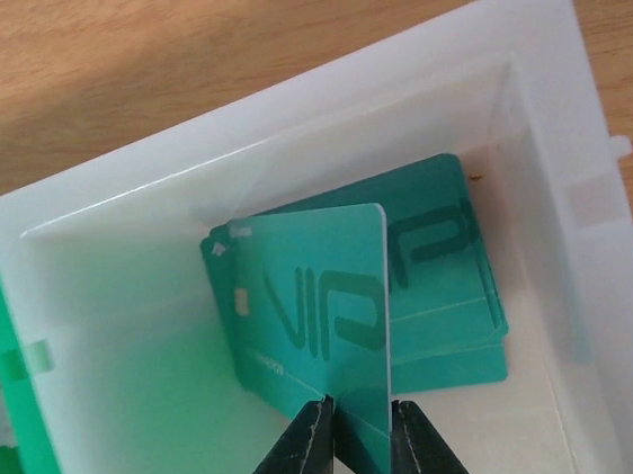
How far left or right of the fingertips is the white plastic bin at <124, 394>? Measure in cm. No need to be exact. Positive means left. +6
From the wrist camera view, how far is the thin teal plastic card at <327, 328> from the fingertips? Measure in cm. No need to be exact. 2
